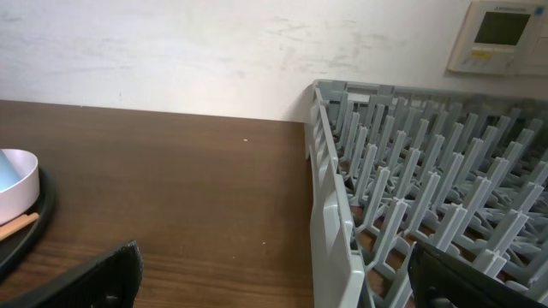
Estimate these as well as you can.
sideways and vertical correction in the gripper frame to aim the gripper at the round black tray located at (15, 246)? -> left by 26.6 centimeters / down by 13.6 centimeters
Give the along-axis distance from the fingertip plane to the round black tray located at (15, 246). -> about 14.5 centimeters
